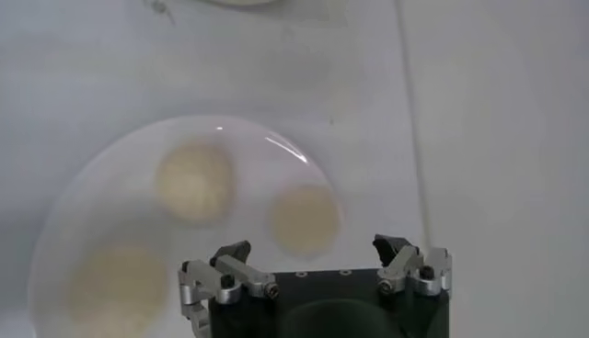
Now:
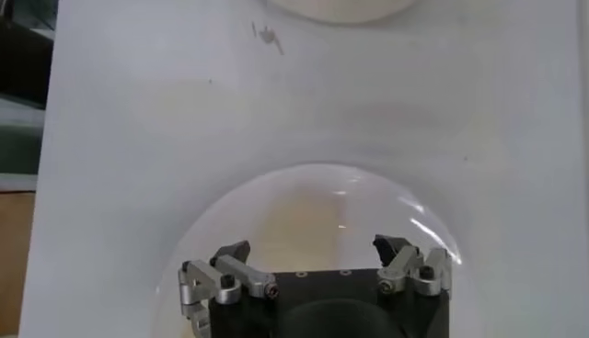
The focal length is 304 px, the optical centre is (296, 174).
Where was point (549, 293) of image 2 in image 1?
[399, 221]
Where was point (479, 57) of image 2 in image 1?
[338, 44]
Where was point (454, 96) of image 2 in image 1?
[322, 72]
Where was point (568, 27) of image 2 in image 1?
[396, 30]
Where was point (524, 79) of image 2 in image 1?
[371, 63]
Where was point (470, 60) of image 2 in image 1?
[333, 45]
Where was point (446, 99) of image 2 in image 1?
[317, 74]
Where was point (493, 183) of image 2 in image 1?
[355, 139]
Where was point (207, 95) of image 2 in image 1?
[98, 53]
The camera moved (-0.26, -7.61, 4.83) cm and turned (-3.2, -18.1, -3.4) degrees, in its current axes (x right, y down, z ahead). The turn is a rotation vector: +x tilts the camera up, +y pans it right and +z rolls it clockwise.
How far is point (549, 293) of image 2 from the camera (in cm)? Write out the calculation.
Same point in image 1: (399, 221)
Lens distortion: small
With the camera's turn undone = (399, 221) rotated by (3.2, 18.1, 3.4) degrees = (519, 221)
Shift in y = 221 − 293 = -72 px
Pixels from centre = 221 − 174 = 47 px
Depth = (focal length × move down − pixels from centre × move ahead) ÷ shift = (304 × (-7.61) − 47 × 4.83) ÷ (-72) = (-2313.44 − 227.01) ÷ (-72) = -2540.45 ÷ (-72) = 35.3 cm
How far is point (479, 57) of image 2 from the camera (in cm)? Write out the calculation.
Same point in image 1: (338, 44)
Lens distortion: small
With the camera's turn undone = (338, 44) rotated by (3.2, 18.1, 3.4) degrees = (457, 14)
Shift in y = 14 − 57 = -43 px
Pixels from centre = 14 − 174 = -160 px
Depth = (focal length × move down − pixels from centre × move ahead) ÷ shift = (304 × (-7.61) − (-160) × 4.83) ÷ (-43) = (-2313.44 − (-772.8)) ÷ (-43) = -1540.64 ÷ (-43) = 35.8 cm
